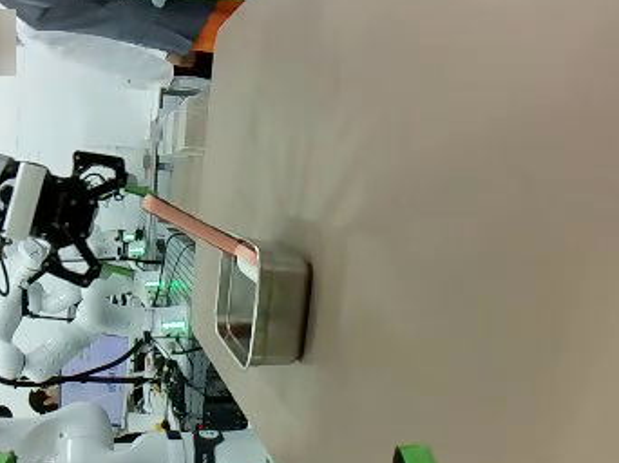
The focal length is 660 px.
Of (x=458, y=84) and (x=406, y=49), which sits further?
(x=406, y=49)

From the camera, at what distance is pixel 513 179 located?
0.36 m

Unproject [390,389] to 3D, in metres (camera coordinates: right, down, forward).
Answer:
(0.060, 0.114, 0.468)

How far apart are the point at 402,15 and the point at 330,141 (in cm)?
16.3

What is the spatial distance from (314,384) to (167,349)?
171.0 centimetres

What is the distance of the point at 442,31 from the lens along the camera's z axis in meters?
0.44

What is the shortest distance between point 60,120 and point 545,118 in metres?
4.77

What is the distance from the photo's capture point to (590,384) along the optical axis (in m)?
0.28

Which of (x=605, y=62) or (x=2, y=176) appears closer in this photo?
(x=605, y=62)

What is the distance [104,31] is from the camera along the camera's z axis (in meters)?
1.78

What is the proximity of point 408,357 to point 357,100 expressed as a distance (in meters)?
0.23

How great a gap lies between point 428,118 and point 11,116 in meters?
4.66

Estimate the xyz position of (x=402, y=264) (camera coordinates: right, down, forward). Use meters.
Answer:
(0.068, 0.023, 0.472)

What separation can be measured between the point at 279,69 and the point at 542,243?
0.53m

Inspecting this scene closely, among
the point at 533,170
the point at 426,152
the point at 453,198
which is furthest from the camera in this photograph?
the point at 426,152

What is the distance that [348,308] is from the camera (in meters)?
0.55

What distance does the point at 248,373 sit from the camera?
823 millimetres

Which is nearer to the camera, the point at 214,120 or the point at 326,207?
the point at 326,207

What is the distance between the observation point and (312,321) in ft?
2.06

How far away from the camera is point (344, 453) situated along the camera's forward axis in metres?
0.53

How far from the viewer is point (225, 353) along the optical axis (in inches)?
37.79

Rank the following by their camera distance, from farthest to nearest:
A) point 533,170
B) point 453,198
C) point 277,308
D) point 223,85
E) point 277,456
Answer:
1. point 223,85
2. point 277,456
3. point 277,308
4. point 453,198
5. point 533,170

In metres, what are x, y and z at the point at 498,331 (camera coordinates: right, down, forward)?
(0.107, 0.054, 0.355)
